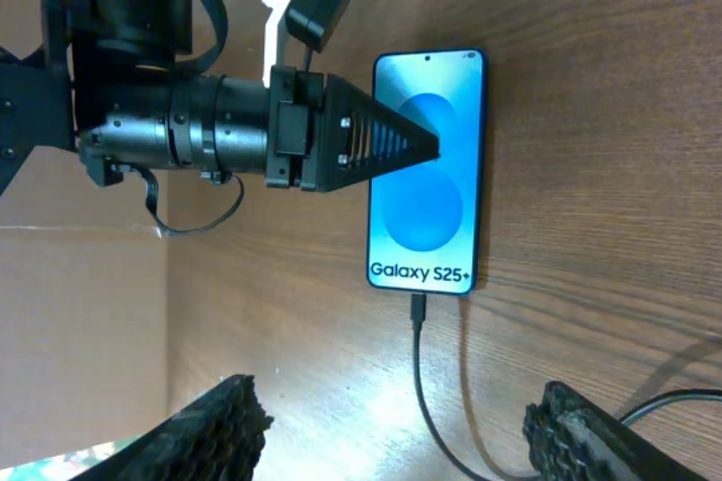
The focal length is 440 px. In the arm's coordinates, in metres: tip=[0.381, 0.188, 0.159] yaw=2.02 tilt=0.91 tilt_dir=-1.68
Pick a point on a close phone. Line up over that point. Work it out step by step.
Close phone: at (428, 82)
Spot straight below the gripper: (657, 313)
Error right in the image ≈ -0.132 m
Error up in the image ≈ 0.140 m
Image right, in the arm's axes = (cos(yaw), sin(yaw)) = (cos(2.02), sin(2.02)) = (-0.434, 0.901)
Image up, in the arm's axes = (-sin(yaw), cos(yaw)) = (-0.901, -0.434)
Move = error right × image right + error up × image up = -0.132 × (-0.434, 0.901) + 0.140 × (-0.901, -0.434) = (-0.069, -0.180) m
Target = tip + move = (0.381, 0.188) + (-0.069, -0.180) = (0.312, 0.008) m
Distance to move = √((-0.069)² + (-0.180)²) = 0.193 m
Lined up to begin with (within 0.02 m)? 0.193 ≥ 0.02, so no
